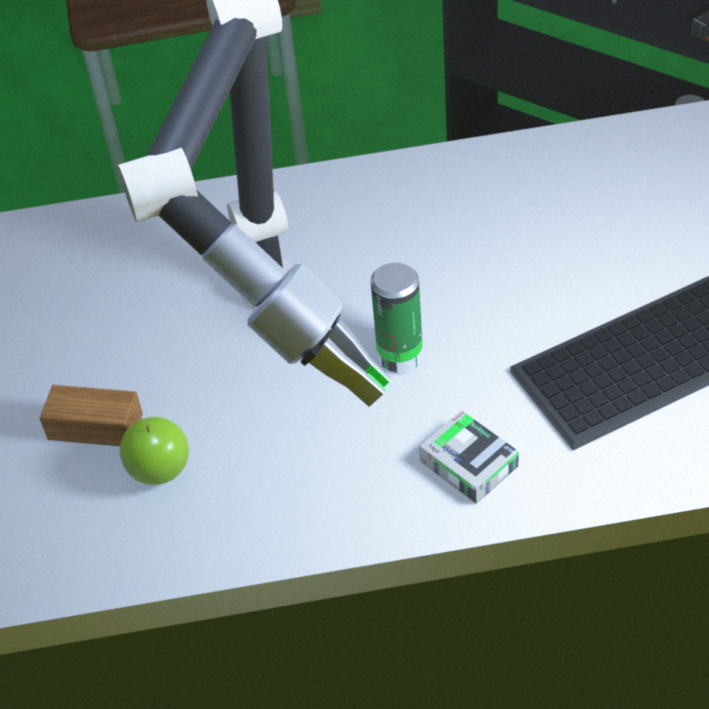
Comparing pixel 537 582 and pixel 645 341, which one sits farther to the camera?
pixel 645 341

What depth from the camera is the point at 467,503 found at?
60.92 inches

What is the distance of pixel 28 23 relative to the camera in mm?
3610

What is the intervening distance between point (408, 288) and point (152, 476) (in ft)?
1.112

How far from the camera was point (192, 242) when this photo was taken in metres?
1.278

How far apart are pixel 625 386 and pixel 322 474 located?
1.146 ft

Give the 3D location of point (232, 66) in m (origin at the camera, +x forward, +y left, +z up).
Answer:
(1.319, 0.110, 0.260)

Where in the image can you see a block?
[89,415]

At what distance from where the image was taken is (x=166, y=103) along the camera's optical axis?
336.7 centimetres

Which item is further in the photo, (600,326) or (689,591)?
(600,326)

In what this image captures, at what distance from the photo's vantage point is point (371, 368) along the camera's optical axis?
1.318 m

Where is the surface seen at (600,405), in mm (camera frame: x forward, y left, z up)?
(1600, -270, -56)

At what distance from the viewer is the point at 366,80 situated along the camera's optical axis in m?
3.369

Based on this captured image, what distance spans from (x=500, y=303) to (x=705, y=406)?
0.273m

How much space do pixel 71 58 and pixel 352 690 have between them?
8.919 feet

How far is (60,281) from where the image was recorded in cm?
180.9

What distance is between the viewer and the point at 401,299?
1.575 m
